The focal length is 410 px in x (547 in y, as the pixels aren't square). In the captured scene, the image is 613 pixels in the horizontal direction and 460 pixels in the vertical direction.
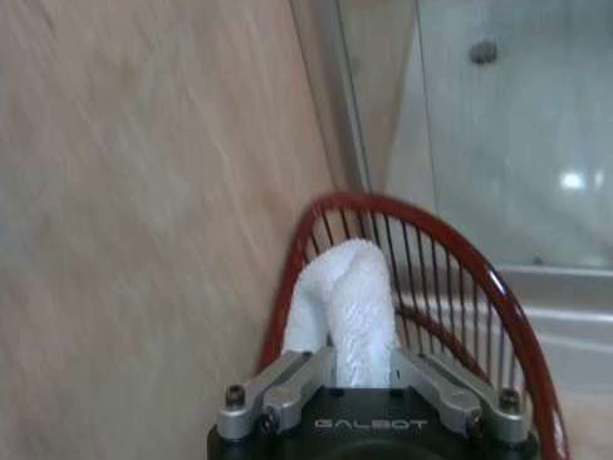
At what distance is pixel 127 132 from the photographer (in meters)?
0.215

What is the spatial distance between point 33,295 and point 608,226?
2.042 feet

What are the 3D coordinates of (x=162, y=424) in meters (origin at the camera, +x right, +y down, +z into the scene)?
(-0.086, 0.087, 0.257)

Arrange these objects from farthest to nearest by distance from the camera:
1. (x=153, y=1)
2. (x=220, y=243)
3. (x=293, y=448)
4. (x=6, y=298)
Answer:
(x=220, y=243) > (x=153, y=1) > (x=6, y=298) > (x=293, y=448)

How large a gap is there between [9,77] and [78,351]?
0.322 feet

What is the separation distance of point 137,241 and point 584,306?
57.8 cm

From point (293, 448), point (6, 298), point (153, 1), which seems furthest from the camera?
point (153, 1)

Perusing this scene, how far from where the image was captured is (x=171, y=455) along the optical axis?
0.870ft

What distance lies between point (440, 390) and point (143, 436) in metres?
0.183

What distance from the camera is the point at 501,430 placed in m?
0.121

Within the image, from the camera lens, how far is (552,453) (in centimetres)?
28.1

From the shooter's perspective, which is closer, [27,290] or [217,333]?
[27,290]

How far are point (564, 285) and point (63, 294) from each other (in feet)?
1.953

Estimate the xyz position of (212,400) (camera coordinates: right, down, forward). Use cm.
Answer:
(-6.3, 8.7, 28.9)

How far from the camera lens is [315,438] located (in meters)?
0.127

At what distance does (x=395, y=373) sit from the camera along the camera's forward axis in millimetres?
163

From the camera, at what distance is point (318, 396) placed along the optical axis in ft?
0.482

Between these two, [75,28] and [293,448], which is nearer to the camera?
[293,448]

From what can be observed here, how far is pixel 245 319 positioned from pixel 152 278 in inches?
3.48

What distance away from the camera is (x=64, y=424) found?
20.9cm

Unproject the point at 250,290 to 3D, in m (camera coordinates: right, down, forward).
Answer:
(-0.041, 0.034, 0.316)

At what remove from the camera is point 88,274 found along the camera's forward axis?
0.209 meters

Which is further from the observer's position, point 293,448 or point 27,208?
point 27,208
